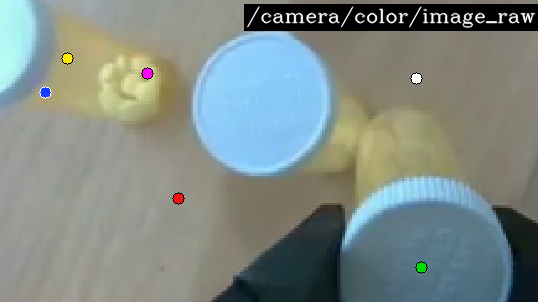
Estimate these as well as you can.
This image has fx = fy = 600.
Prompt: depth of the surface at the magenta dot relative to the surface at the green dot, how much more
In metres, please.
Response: 0.092 m

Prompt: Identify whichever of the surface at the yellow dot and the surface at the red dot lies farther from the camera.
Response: the surface at the red dot

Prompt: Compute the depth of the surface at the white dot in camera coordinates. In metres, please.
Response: 0.160 m

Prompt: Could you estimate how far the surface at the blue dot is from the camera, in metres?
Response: 0.139 m

